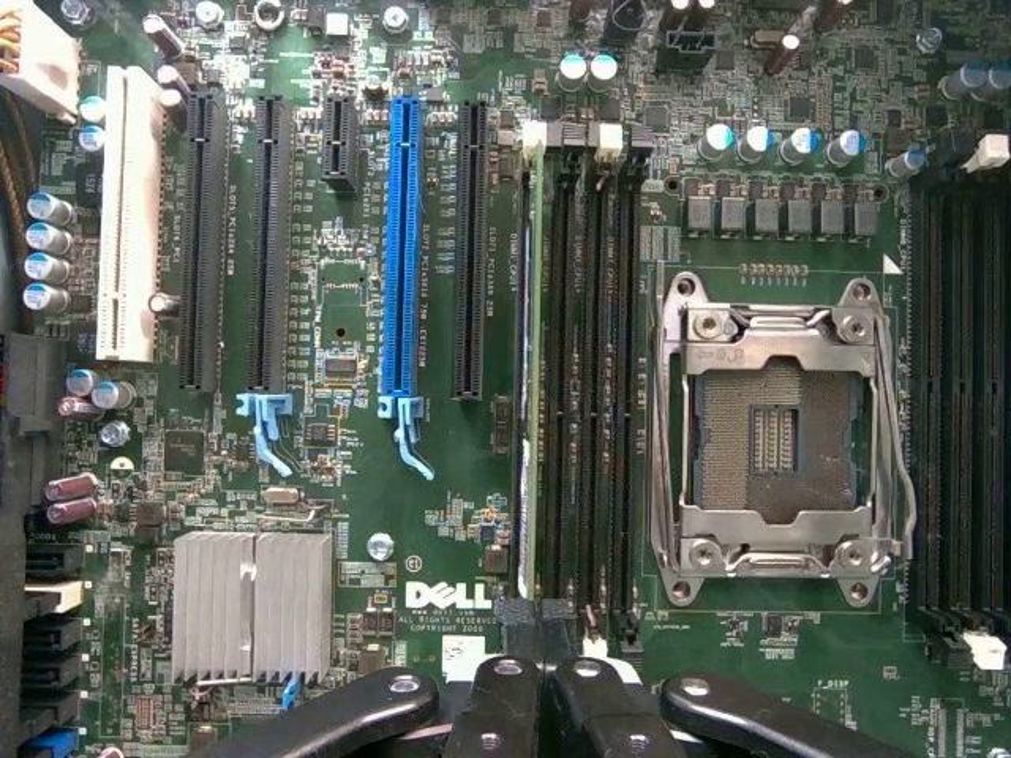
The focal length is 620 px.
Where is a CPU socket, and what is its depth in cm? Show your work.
Position in the image: (770, 441)
Endpoints: (775, 305), (775, 577)
Apparent span = 577 - 305 = 272 px
Actual span ≈ 8.4 cm
Distance = focal length × actual span / apparent span = 620 × 8.4 / 272 = 19.1 cm
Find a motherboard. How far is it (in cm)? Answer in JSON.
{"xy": [465, 330], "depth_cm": 19.0}
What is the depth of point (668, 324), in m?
0.19
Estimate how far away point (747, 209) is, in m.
0.20
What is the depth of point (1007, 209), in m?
0.20
